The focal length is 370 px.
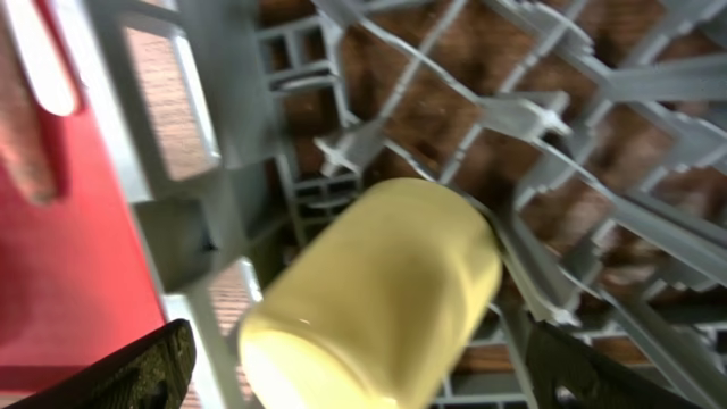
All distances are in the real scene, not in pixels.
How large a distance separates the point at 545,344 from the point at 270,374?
2.94 inches

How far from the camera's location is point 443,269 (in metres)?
0.124

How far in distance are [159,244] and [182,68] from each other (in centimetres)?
6.3

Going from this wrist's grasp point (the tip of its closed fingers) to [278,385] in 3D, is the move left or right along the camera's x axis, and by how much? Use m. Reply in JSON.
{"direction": "left", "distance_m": 0.023}

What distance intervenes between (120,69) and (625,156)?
0.200 m

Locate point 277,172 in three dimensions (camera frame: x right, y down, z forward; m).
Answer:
(-0.041, -0.016, 0.186)

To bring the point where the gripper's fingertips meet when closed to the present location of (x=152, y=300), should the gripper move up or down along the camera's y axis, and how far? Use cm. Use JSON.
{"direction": "down", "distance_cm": 2.9}

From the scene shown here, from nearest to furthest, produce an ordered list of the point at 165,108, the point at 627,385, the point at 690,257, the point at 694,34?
the point at 627,385 < the point at 690,257 < the point at 694,34 < the point at 165,108

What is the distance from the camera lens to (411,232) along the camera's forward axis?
12.8 centimetres

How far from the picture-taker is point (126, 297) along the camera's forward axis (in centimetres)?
24.3

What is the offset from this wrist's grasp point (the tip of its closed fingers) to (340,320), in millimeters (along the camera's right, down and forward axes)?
(-5, -3, 6)

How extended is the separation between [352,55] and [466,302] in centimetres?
12.2

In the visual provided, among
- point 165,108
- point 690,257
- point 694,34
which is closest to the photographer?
point 690,257

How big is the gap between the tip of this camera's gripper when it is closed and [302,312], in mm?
18

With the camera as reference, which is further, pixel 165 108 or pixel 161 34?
pixel 165 108

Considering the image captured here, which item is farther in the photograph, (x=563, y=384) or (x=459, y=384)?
(x=459, y=384)

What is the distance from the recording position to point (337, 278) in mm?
110

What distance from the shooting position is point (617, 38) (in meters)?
0.156

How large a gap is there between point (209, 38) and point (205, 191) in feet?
0.191

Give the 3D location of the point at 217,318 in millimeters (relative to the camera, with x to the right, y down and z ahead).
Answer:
(-47, 38, 121)

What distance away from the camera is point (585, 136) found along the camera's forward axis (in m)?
0.149

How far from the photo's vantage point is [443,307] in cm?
11.7

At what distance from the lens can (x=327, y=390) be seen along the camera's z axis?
0.096m

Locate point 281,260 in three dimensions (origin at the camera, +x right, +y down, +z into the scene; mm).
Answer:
(-41, 30, 190)

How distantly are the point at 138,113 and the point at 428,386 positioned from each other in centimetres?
11.2

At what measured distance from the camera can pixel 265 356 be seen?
106mm

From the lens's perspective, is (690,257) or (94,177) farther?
(94,177)
